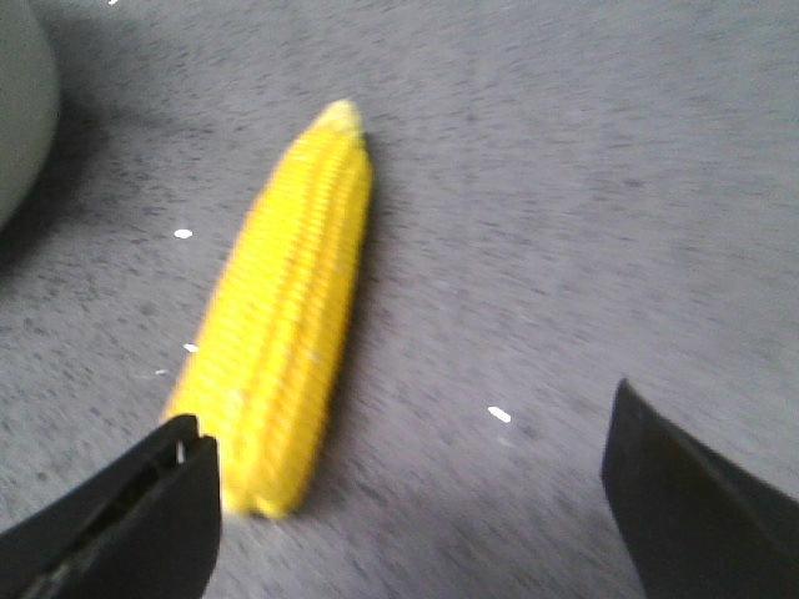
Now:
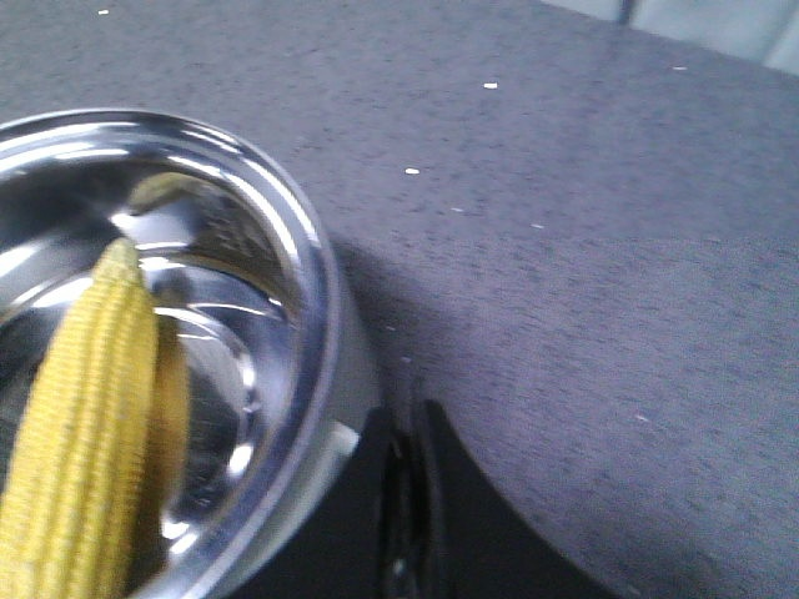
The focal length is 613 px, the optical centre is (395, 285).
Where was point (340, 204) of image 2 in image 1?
out of view
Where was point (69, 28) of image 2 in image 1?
out of view
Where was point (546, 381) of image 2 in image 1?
[234, 49]
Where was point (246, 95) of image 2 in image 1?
out of view
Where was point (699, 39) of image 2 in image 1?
out of view
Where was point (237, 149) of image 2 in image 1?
out of view
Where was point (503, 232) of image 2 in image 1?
out of view
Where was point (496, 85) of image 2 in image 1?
out of view
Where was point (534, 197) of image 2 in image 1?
out of view
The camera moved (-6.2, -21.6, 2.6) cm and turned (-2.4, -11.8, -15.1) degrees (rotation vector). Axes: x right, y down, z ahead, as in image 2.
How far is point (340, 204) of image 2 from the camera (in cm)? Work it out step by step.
Same point in image 1: out of view, so can't triangulate
Estimated depth ≈ 41.1 cm
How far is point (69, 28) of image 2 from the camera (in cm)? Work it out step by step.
Same point in image 1: out of view, so can't triangulate
Estimated depth ≈ 52.9 cm
